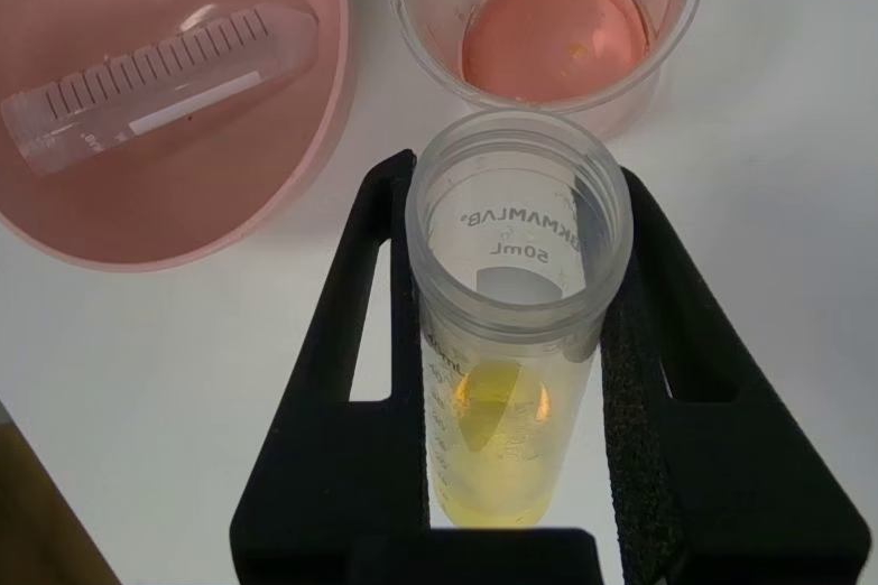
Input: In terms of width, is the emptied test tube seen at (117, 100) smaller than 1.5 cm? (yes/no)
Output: no
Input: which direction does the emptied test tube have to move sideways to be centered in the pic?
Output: right
